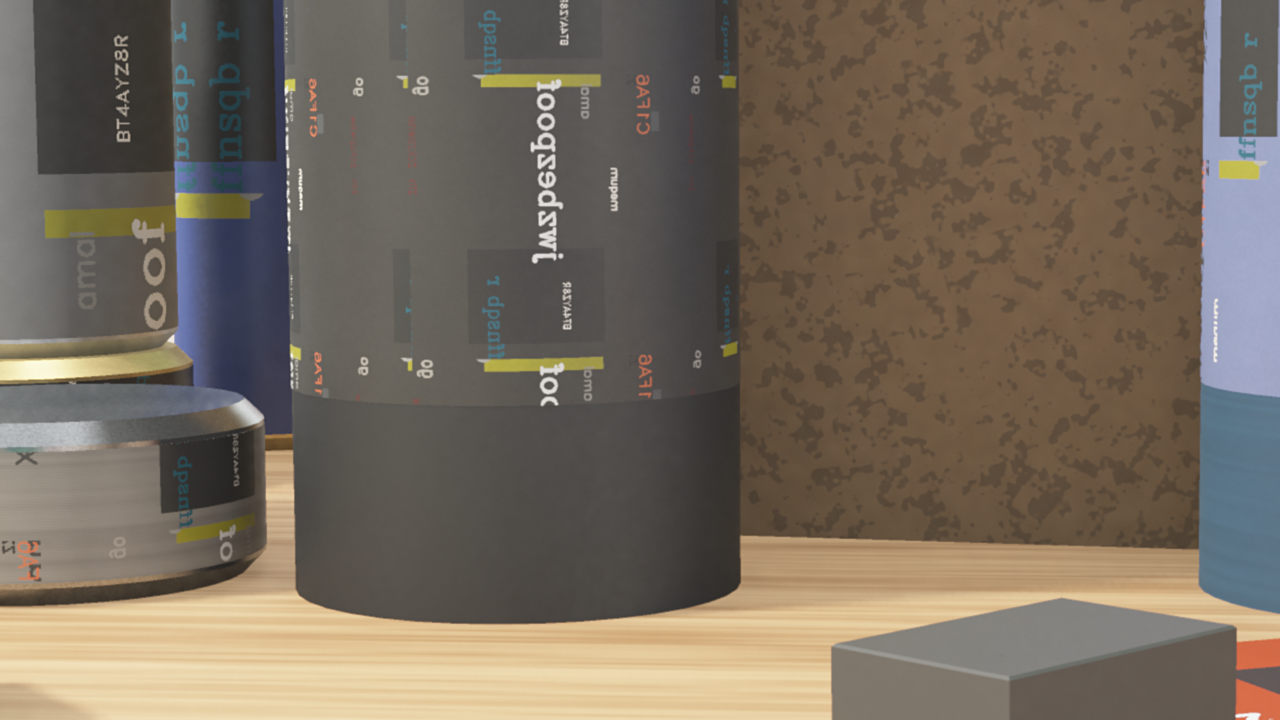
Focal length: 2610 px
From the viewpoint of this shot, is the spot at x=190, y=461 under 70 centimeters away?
Yes.

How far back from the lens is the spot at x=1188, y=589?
Seen from the camera, the spot at x=1188, y=589 lies at a depth of 50.6 centimeters.

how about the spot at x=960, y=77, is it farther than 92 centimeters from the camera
No.

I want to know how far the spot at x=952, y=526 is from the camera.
The distance from the camera to the spot at x=952, y=526 is 56.5 centimeters.

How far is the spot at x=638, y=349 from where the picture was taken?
The range from the camera to the spot at x=638, y=349 is 47.8 centimeters.

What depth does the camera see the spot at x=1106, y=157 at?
Measured from the camera, the spot at x=1106, y=157 is 55.0 centimeters away.

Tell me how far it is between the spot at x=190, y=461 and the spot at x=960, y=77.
As the crow flies, the spot at x=190, y=461 to the spot at x=960, y=77 is 18.1 centimeters.

